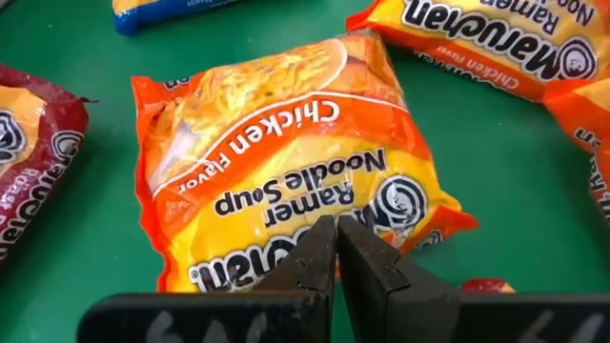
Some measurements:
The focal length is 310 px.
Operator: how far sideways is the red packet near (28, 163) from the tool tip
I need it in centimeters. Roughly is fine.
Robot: 13 cm left
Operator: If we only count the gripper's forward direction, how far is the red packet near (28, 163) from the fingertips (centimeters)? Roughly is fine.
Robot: Approx. 3 cm
